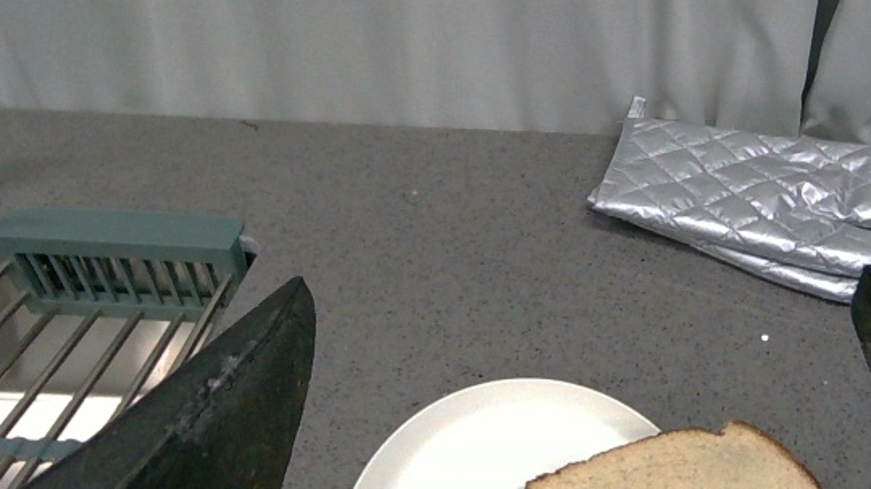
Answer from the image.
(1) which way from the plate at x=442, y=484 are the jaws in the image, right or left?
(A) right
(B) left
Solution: (A) right
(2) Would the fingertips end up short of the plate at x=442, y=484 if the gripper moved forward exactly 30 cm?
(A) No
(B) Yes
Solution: (A) No
